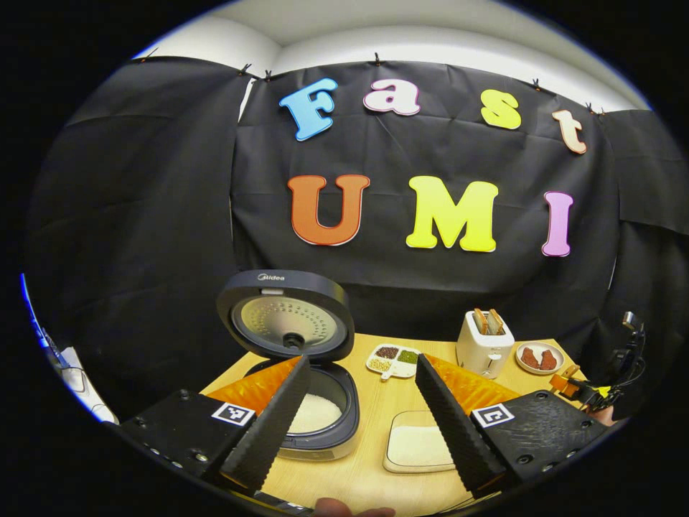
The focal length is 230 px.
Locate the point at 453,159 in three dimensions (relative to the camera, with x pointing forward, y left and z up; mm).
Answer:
(699, -389, 417)

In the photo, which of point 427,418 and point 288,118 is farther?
point 288,118

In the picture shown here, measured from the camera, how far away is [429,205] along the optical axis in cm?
76.1

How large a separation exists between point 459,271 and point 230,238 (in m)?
0.92

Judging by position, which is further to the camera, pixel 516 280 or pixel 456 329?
pixel 456 329

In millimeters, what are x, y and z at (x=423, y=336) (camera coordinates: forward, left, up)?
(837, -310, -359)

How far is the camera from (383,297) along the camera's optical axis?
32.98 inches

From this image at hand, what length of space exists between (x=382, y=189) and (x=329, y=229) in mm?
256

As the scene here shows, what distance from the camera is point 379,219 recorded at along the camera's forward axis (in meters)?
0.81

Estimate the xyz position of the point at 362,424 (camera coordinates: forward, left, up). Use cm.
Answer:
(37.3, -2.5, -40.9)

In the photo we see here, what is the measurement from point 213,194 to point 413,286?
0.88m

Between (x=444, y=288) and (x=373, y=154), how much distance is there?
0.63 meters

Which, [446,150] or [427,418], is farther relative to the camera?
[446,150]

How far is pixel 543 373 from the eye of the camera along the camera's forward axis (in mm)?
398

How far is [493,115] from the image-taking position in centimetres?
59.1

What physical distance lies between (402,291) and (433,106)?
0.85 m

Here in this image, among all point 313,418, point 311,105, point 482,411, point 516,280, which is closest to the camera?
point 482,411

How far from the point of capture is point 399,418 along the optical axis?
382 millimetres

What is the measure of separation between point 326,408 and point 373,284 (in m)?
0.54

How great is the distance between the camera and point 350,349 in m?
0.39

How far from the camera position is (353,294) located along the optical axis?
2.810 ft

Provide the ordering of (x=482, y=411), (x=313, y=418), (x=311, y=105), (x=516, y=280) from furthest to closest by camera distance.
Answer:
(x=311, y=105) → (x=516, y=280) → (x=313, y=418) → (x=482, y=411)

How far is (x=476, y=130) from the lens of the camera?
0.63 m
